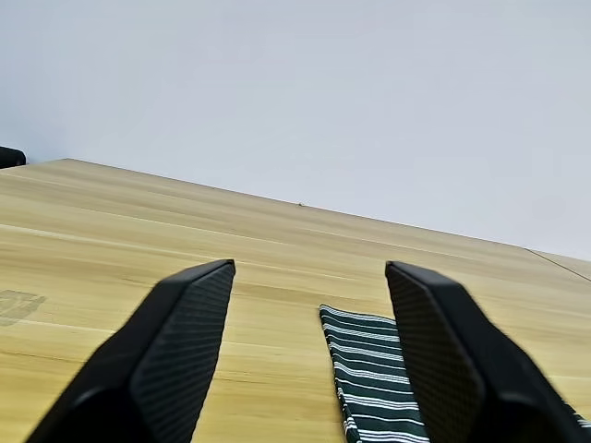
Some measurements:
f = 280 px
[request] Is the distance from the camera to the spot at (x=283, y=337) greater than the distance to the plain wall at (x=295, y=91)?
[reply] no
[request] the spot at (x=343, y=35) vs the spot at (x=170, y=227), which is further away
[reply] the spot at (x=343, y=35)
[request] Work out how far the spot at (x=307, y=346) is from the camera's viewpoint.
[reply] 32.8 centimetres
